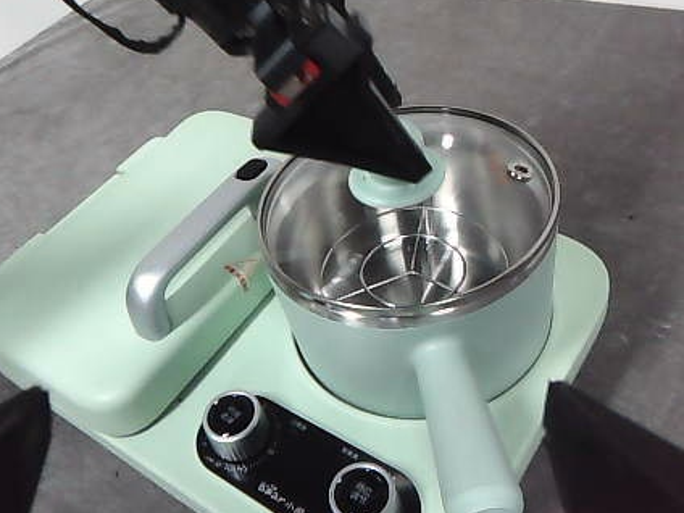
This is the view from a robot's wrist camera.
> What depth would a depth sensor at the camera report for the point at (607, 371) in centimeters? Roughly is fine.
46 centimeters
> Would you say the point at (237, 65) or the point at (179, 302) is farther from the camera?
The point at (237, 65)
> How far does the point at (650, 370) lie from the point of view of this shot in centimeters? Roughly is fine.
45 centimeters
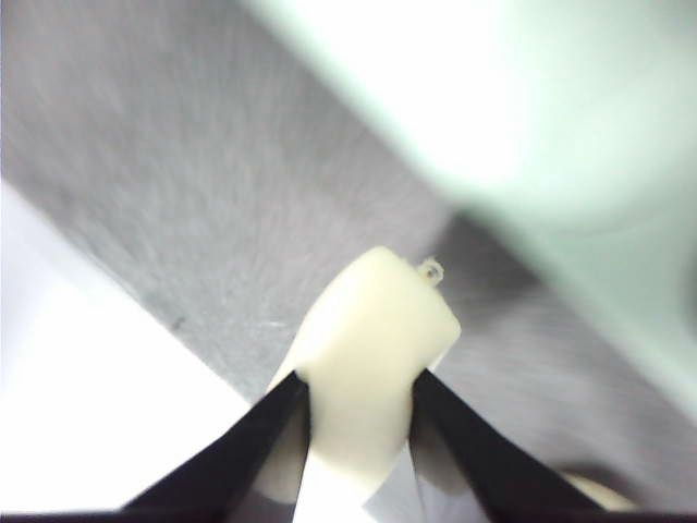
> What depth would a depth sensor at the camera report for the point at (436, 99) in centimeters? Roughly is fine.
17 centimeters
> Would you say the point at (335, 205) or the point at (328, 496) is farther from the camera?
The point at (335, 205)
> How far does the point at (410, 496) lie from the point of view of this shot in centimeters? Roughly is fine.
24 centimeters
